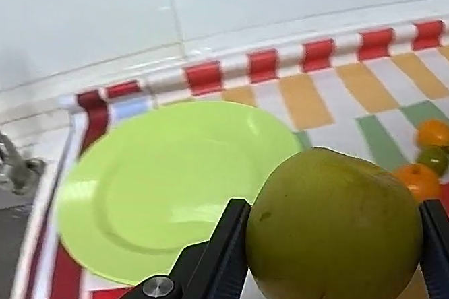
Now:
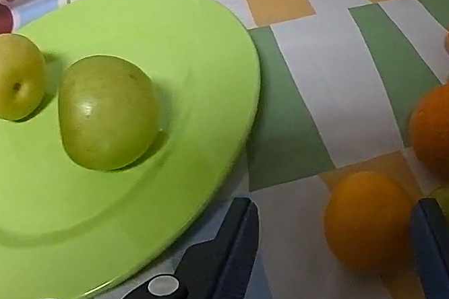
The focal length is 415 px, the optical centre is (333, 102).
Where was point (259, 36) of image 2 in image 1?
[299, 137]
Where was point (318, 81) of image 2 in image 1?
hidden
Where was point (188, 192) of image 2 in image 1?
hidden
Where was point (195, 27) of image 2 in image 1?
[259, 131]
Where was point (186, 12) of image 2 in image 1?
[252, 120]
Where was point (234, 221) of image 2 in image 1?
on the gripper
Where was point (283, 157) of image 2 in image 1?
hidden
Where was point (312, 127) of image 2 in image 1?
hidden
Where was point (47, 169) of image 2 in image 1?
[169, 213]
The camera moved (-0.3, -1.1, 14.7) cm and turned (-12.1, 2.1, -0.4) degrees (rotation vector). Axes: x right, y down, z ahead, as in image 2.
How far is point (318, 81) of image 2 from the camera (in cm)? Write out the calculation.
In image 1: hidden, so can't triangulate
Depth: about 21.3 cm
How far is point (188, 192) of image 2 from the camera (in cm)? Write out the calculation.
In image 1: hidden, so can't triangulate
Depth: about 14.7 cm
